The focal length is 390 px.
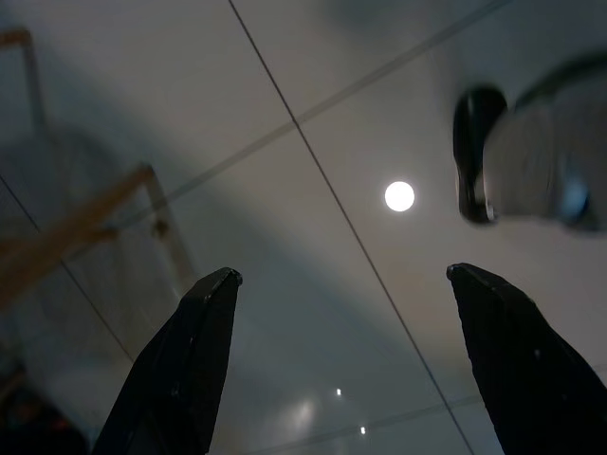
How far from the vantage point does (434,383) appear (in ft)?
2.577

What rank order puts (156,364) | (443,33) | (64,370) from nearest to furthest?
(156,364)
(443,33)
(64,370)

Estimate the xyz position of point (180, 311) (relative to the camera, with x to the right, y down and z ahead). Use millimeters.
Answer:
(-27, 18, 84)

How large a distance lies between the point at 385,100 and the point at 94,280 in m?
0.723

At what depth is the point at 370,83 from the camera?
608 mm

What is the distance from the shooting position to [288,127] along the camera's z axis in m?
0.658

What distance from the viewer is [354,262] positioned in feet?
2.374

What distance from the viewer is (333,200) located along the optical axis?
0.686 m

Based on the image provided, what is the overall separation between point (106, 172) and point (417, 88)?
62.4 cm

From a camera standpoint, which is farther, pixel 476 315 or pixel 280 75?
pixel 280 75

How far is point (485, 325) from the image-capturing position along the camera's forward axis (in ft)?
0.301

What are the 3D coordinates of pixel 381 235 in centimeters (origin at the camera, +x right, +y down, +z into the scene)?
(13.6, 1.5, 69.4)

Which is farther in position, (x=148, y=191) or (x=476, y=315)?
(x=148, y=191)

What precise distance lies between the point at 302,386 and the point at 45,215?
26.83 inches

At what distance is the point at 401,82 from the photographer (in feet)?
1.965

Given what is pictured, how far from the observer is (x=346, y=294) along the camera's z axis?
75.4 centimetres

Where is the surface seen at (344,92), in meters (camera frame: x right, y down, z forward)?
(0.063, -0.216, 0.620)

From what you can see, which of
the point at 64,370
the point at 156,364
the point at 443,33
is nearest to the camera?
the point at 156,364

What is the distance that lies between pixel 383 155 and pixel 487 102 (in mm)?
170

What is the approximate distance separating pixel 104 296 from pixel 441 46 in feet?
2.735

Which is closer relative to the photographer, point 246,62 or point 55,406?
point 246,62

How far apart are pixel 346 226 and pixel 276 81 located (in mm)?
274

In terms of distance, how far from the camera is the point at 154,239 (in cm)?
80.1
